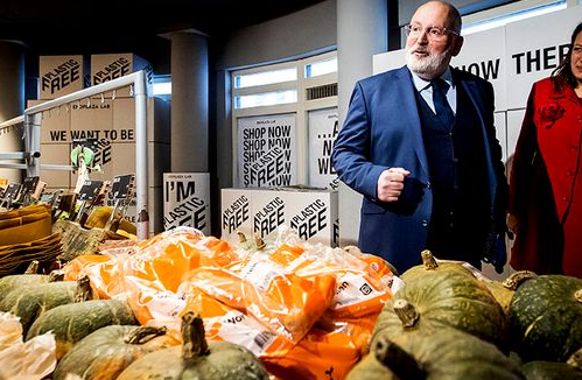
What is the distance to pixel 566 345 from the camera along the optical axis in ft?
2.68

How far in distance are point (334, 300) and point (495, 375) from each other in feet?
1.81

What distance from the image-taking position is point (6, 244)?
198 centimetres

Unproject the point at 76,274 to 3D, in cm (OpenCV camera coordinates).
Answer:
(-74, 29, 160)

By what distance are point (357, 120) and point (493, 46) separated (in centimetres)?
137

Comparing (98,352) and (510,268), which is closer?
(98,352)

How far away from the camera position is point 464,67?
10.9 ft

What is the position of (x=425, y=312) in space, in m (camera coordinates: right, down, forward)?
(0.24, 0.22, 0.90)

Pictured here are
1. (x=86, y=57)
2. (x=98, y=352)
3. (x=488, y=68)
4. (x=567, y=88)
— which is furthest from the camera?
(x=86, y=57)

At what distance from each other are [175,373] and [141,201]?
62.7 inches

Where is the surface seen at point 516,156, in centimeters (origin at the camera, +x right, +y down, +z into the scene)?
(125, -18, 282)

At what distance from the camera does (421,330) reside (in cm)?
73

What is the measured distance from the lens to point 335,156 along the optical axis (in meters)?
2.41

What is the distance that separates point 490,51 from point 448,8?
3.38 ft

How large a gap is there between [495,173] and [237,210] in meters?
3.62

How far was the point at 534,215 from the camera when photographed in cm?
272

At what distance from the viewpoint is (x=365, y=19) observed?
15.3 ft

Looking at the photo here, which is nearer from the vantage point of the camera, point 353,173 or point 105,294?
point 105,294

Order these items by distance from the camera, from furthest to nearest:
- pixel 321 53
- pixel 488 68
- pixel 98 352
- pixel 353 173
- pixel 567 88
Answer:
pixel 321 53, pixel 488 68, pixel 567 88, pixel 353 173, pixel 98 352

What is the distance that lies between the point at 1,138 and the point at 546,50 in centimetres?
729

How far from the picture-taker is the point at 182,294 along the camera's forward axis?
3.90ft

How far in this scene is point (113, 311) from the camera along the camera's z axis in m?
1.15

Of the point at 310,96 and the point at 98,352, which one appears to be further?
the point at 310,96
